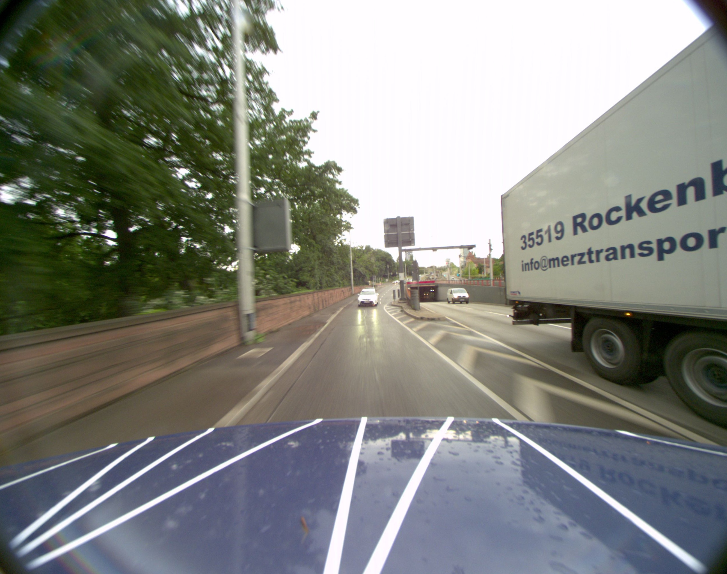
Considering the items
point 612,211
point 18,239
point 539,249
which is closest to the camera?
point 612,211

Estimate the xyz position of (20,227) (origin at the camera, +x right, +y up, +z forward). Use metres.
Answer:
(-8.80, 1.60, 6.53)

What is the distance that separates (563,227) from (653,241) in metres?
1.69

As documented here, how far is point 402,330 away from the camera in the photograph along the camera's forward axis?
395 inches

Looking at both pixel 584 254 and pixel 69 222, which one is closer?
pixel 584 254

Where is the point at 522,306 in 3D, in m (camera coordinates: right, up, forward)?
(3.99, -0.43, 6.45)

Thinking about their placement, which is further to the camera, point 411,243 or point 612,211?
point 411,243

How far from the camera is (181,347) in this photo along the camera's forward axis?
4785 mm

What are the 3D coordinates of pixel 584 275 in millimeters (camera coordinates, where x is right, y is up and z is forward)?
(3611, 242, 4199)

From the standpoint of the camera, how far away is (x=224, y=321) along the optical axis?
6.39 meters

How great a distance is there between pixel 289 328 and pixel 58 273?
819 centimetres

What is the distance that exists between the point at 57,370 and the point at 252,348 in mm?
4324

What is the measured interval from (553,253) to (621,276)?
1511mm

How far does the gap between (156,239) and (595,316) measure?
1551 cm

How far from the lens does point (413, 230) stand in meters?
25.5

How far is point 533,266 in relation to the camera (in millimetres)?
5666

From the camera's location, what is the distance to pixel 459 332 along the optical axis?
29.9 feet

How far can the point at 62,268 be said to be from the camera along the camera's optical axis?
30.9ft

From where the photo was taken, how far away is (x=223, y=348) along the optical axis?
6109mm

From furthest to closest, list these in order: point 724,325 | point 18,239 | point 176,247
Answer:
point 176,247 → point 18,239 → point 724,325

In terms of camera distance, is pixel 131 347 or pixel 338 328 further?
pixel 338 328

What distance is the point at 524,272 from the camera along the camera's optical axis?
236 inches

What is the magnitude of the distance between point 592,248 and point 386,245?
2231 centimetres
